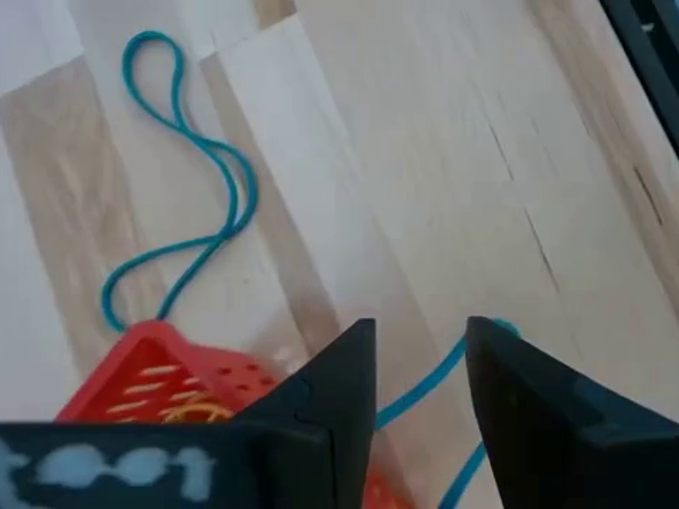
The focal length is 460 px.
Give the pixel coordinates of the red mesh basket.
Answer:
(154, 375)

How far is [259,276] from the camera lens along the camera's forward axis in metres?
0.175

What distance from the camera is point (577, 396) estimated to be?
0.064 m

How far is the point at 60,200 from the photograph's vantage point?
198mm

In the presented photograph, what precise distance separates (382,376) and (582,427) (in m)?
0.109

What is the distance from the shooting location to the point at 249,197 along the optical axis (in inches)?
7.00

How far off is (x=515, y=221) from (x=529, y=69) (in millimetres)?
54

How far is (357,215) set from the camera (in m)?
0.168

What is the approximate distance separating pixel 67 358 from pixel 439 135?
0.169m

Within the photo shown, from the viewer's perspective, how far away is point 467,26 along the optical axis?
0.163 meters

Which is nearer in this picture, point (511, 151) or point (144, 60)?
point (511, 151)

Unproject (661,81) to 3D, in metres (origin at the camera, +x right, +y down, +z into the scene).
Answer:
(0.110, -0.059, 0.146)

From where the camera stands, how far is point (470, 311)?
15.5 centimetres

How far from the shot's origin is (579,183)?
0.491 feet

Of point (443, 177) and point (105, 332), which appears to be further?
point (105, 332)

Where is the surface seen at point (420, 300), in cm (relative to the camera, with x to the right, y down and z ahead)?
(2.9, 1.6, 16.0)

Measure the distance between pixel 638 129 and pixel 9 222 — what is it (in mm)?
247
